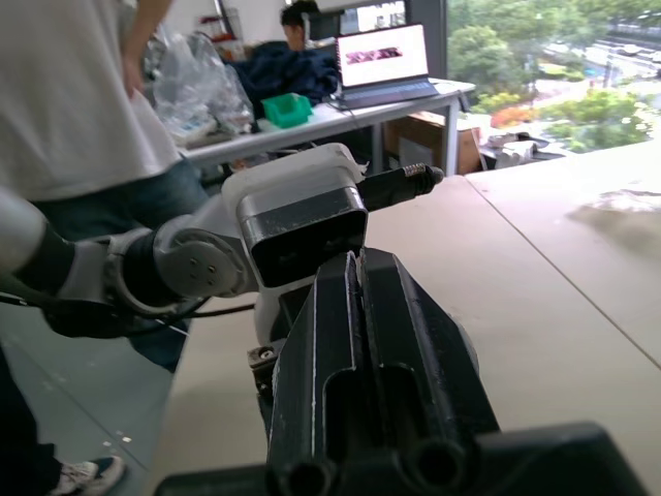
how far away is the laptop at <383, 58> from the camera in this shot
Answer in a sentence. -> The camera is separated from the laptop at <383, 58> by 163.8 centimeters.
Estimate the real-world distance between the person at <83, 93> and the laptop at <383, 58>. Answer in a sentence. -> The distance separating the person at <83, 93> and the laptop at <383, 58> is roughly 114.0 centimeters.
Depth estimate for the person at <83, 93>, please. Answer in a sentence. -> The camera depth at the person at <83, 93> is 92.6 centimeters.
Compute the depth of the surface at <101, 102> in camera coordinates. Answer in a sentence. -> From the viewpoint of this photo, the surface at <101, 102> is 94.8 centimeters away.
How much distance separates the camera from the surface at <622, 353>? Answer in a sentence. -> The surface at <622, 353> has a depth from the camera of 31.6 centimeters.
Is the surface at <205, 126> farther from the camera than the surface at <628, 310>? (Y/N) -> Y
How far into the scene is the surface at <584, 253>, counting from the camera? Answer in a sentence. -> In camera coordinates, the surface at <584, 253> has a depth of 43.3 centimeters.
